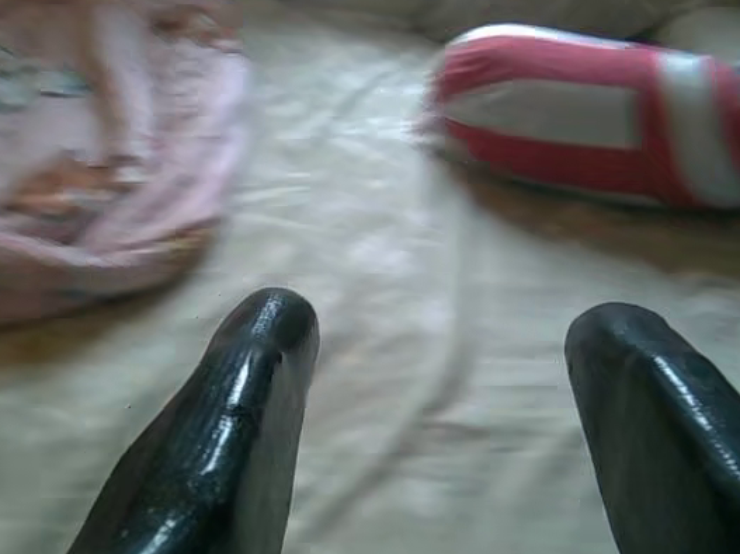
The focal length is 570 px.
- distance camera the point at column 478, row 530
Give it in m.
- Roughly 0.416 m
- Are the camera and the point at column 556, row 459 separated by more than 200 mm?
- Yes
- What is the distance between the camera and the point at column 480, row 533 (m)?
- Roughly 0.415 m
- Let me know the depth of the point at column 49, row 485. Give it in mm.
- Roughly 407 mm
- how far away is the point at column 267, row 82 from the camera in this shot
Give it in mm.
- Roughly 990 mm
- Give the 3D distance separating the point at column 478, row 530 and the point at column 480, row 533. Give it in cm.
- Roughly 0.3 cm
